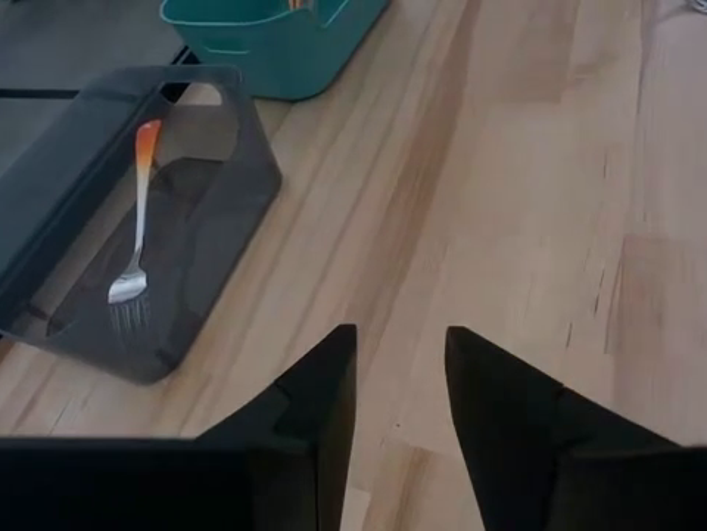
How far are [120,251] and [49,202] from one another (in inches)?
2.69

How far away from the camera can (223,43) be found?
0.36m

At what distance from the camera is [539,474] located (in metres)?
0.06

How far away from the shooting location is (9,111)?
2498mm

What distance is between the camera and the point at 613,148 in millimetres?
286

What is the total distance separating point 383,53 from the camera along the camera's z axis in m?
0.41

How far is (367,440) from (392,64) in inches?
11.88

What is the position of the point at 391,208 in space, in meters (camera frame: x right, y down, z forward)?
(0.024, -0.037, 0.309)

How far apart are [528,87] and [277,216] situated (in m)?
0.20

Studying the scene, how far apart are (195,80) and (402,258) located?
18.5 centimetres

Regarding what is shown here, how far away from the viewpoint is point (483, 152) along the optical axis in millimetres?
313

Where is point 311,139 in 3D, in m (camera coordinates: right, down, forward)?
(-0.032, -0.097, 0.369)

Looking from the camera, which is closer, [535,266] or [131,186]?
[535,266]

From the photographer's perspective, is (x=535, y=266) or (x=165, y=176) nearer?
(x=535, y=266)

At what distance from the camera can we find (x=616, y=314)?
9.06 inches

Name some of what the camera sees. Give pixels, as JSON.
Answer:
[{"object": "orange-handled fork", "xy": [137, 221]}]

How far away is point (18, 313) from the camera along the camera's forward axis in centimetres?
34.2

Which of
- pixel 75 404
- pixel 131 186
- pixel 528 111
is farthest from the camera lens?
pixel 131 186
